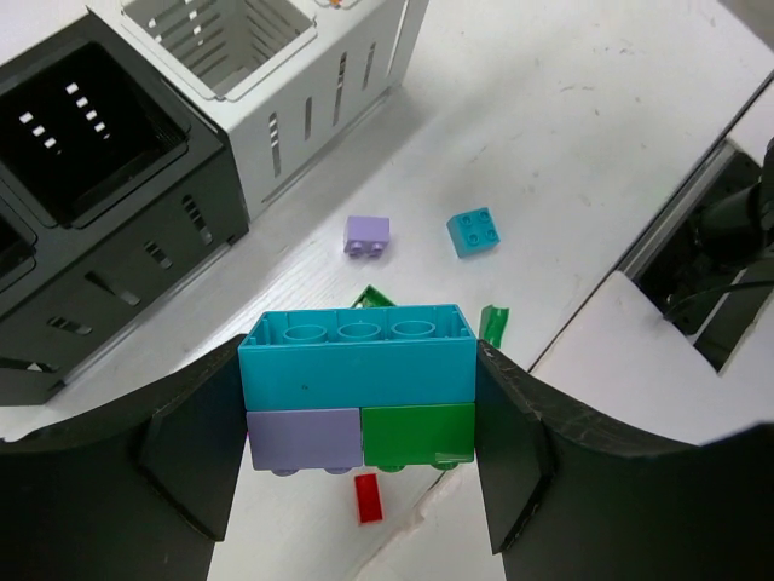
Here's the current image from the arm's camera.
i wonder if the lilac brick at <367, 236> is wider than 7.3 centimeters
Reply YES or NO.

NO

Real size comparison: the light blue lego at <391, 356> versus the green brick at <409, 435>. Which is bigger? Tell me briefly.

That would be the light blue lego.

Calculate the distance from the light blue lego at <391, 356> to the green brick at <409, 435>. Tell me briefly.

Close to 2.5 centimeters.

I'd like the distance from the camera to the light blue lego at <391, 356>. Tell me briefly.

I'd say 12.5 centimeters.

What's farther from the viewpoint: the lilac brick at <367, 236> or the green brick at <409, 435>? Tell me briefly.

I think the lilac brick.

